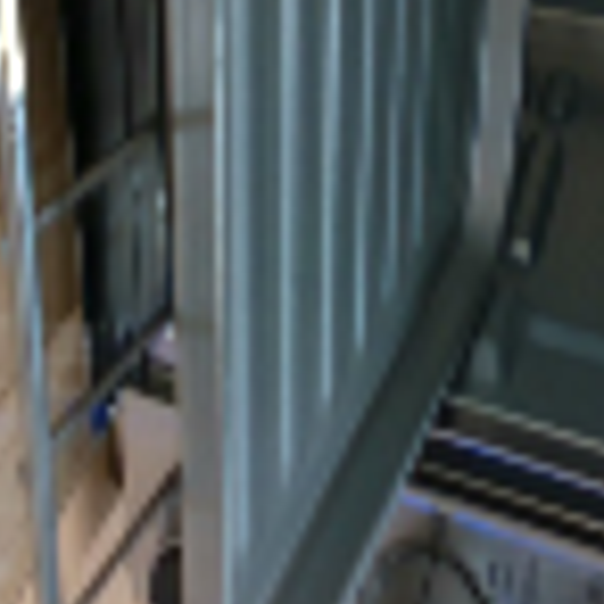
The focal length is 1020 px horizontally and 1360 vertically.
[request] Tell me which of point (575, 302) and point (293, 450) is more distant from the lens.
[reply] Point (575, 302) is more distant.
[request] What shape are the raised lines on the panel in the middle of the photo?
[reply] They are long, straight, narrow strips.
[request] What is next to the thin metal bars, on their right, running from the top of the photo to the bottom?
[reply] The pale grey upright edge of the ribbed panel's frame is next to the bars.
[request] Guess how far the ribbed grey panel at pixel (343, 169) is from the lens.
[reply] 8.7 inches from the camera.
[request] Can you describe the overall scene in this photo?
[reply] A blurry close-up shows a grey-blue ribbed panel in a metallic-looking frame filling the middle of the view. Thin metal bars and tan or brown surfaces are on the left, and a dark, open-looking interior is on the right.
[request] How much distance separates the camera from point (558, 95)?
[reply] 17.1 inches or so.
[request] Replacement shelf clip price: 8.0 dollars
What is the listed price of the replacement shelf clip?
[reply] 8.0 dollars
